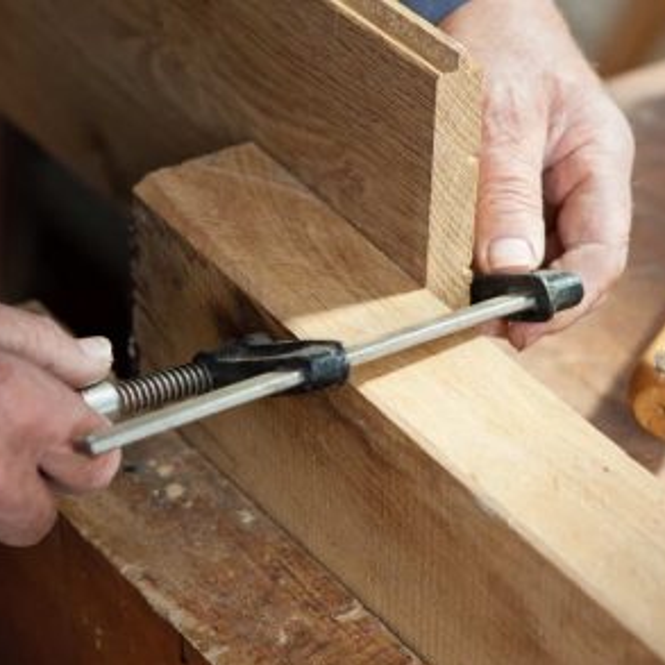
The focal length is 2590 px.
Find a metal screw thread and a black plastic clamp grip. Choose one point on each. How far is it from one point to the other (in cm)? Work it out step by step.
Metal screw thread: at (164, 386), depth ~ 109.0 cm
Black plastic clamp grip: at (278, 359), depth ~ 108.6 cm
Difference in the image plane ~ 4.9 cm
Depth difference = 109.0 - 108.6 = 0.4 cm
Distance = sqrt(difference in the image plane**2 + depth difference**2) = sqrt(4.9**2 + 0.4**2) = 4.9 cm
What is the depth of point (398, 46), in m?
1.100
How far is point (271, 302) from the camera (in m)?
1.130
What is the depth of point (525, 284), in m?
1.146
